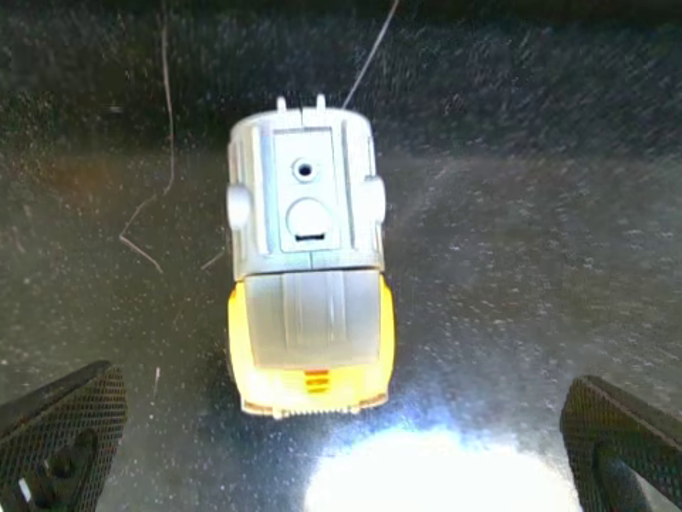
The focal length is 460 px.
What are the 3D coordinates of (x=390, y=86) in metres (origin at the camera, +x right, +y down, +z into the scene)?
(0.024, -0.083, 0.225)

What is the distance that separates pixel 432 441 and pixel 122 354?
5.43 inches

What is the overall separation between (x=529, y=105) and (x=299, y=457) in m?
0.20

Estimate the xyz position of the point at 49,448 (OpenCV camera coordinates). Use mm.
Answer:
(-47, 31, 71)

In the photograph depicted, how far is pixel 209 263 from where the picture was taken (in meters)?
0.20

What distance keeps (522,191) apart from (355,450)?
0.467 feet

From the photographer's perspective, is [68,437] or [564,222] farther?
[564,222]

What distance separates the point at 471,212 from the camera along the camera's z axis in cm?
22.0

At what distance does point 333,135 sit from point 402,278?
0.09 metres

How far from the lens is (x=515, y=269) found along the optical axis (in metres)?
0.22

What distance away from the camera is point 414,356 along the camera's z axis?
0.675ft

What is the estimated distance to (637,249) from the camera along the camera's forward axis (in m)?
0.23

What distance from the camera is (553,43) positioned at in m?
0.24

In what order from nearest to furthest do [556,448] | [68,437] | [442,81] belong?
1. [68,437]
2. [556,448]
3. [442,81]

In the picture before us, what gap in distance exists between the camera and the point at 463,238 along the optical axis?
21.7 cm

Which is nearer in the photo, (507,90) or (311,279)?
(311,279)

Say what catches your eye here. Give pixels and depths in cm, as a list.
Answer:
- toy truck (307, 270): 13.5 cm
- black mat (614, 214): 22.8 cm

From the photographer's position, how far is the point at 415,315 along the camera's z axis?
0.684ft
